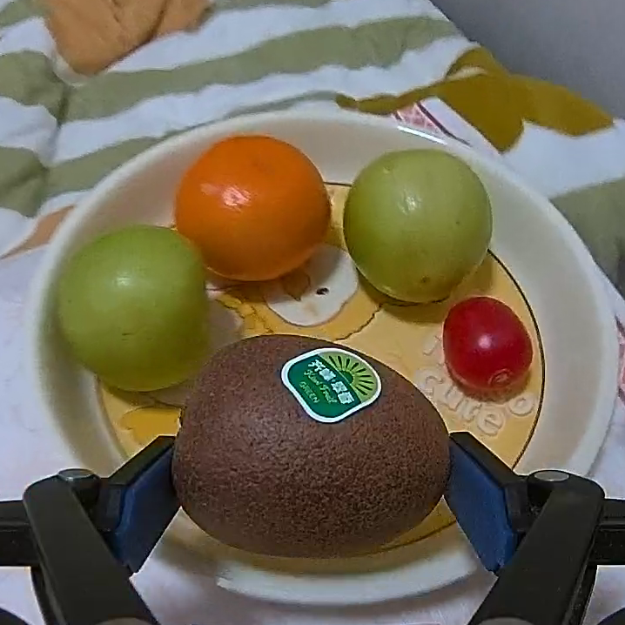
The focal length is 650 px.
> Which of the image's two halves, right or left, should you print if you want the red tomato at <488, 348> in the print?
Right
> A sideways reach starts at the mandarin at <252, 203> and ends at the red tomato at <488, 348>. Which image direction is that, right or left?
Right
